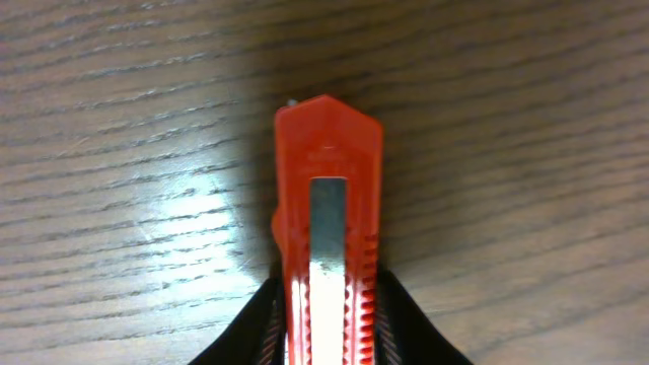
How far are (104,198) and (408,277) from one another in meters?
0.086

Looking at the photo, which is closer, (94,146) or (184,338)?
(94,146)

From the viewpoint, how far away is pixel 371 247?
82 millimetres

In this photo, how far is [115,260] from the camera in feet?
0.302

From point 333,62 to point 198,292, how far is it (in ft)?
0.245

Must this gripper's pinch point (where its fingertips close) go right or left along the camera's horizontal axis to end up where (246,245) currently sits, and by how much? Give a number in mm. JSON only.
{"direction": "left", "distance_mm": 21}

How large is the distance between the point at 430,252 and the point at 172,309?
0.078 meters

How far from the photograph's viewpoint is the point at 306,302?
0.278ft

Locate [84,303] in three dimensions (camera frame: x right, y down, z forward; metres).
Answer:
(-0.071, 0.037, 0.097)

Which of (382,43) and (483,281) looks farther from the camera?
(483,281)

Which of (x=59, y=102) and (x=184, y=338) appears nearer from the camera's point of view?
(x=59, y=102)

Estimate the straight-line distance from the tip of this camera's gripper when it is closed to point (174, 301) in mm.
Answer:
44

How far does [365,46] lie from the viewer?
0.075m

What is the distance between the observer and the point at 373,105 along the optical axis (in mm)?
79

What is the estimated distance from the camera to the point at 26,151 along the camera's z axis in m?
0.081

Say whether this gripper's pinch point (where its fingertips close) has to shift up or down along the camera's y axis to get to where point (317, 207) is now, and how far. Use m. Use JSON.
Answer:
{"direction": "up", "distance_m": 0.029}

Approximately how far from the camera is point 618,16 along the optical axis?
74mm

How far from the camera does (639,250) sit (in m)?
0.095

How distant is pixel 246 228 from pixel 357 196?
0.032 meters

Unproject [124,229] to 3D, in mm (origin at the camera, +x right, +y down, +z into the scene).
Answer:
(-54, 13, 89)

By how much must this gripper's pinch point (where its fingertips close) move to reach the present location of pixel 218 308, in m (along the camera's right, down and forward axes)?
(-0.031, 0.004, 0.004)

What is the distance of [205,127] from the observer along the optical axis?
0.080m

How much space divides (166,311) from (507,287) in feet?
0.338

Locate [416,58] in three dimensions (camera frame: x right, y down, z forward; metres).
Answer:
(0.022, -0.028, 0.076)

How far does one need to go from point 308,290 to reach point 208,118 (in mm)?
50
